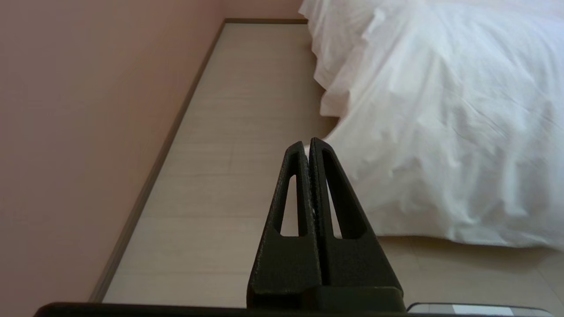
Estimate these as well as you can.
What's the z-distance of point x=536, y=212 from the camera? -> Point x=536, y=212 sits 605 mm from the camera.
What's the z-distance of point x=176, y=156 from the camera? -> Point x=176, y=156 sits 1188 mm from the camera.
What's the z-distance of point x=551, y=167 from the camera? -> Point x=551, y=167 sits 562 mm from the camera.
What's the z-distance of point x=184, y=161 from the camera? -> Point x=184, y=161 sits 1166 mm from the camera.
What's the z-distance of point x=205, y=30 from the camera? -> Point x=205, y=30 sits 1840 mm from the camera.
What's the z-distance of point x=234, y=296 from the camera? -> Point x=234, y=296 sits 760 mm from the camera.
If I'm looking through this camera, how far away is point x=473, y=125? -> From where the picture was taken, point x=473, y=125 is about 552 mm away.
